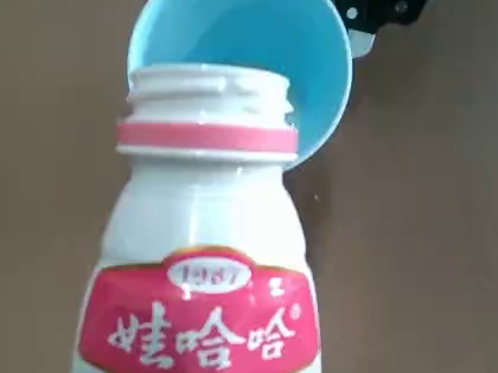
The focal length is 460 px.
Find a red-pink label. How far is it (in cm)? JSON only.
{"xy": [203, 326], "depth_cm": 8.5}
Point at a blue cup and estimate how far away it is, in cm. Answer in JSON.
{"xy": [244, 11], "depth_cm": 17.4}
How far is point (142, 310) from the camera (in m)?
0.086
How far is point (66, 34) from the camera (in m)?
0.238
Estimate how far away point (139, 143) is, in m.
0.089
